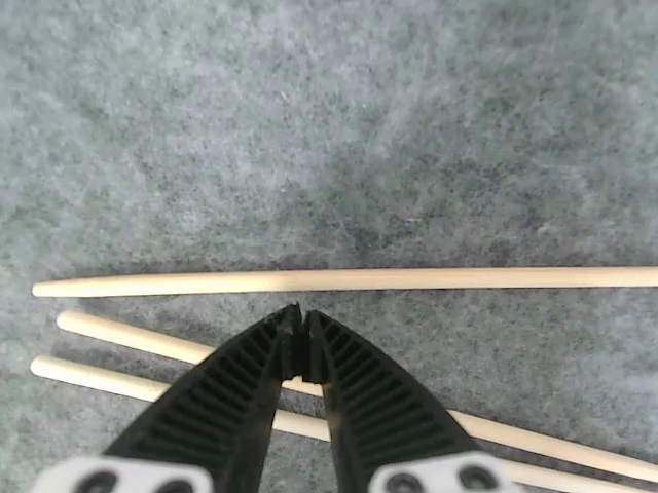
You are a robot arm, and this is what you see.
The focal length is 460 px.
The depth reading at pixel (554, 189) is 0.13 m.
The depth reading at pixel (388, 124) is 0.12 m.
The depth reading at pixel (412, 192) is 0.13 m.
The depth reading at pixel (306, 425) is 0.14 m.
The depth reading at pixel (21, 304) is 0.13 m.
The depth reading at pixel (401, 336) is 0.13 m.
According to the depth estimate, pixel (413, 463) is 0.08 m from the camera.
